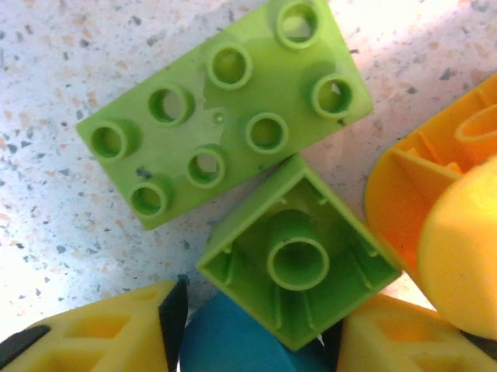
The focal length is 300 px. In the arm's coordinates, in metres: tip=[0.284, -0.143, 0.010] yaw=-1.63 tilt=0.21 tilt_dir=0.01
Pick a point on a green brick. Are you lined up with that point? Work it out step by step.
Green brick: at (275, 83)
Spot straight below the gripper: (252, 296)
Offset right in the image ≈ 0.005 m
Offset up in the image ≈ 0.061 m
Image right, in the arm's axes = (cos(yaw), sin(yaw)) = (cos(-1.63), sin(-1.63)) = (-0.059, -0.998)
Image up, in the arm's axes = (-sin(yaw), cos(yaw)) = (0.998, -0.059)
Move = offset right × image right + offset up × image up = 0.005 × (-0.059, -0.998) + 0.061 × (0.998, -0.059) = (0.061, -0.009) m
Target = tip + move = (0.284, -0.143) + (0.061, -0.009) = (0.345, -0.152) m
Distance to move = √(0.061² + (-0.009)²) = 0.062 m
Lined up (within 0.02 m)? 0.062 ≥ 0.02, so no
